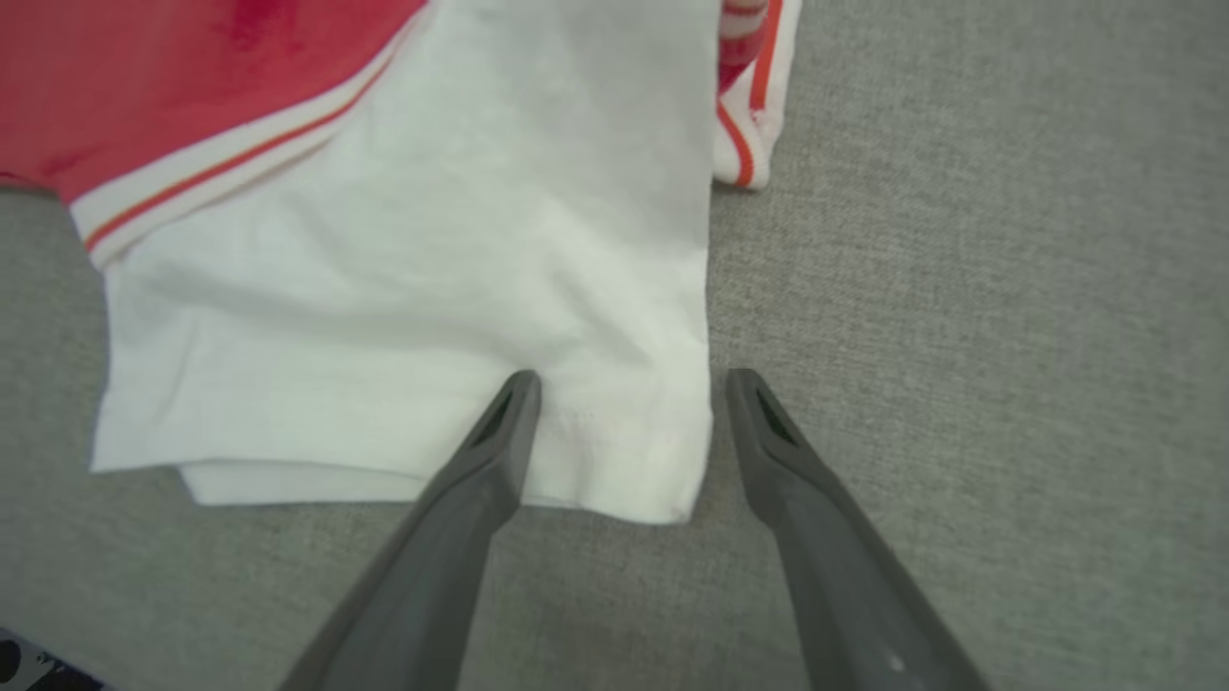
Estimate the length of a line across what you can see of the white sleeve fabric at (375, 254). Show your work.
Real span ≈ 12.2 cm
Edge pixels: (127, 249), (705, 262)
Span in the image = sqrt((705 - 127)^2 + (262 - 249)^2) = 578 px
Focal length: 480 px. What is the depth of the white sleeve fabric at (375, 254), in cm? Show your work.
Distance = focal length * real span / span in the image = 480 * 12.2 / 578 = 10.1 cm
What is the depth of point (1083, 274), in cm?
9.6
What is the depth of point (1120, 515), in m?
0.087
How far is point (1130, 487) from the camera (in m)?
0.087
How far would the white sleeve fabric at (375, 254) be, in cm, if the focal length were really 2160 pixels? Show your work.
Distance = focal length * real span / span in the image = 2160 * 12.2 / 578 = 45.6 cm
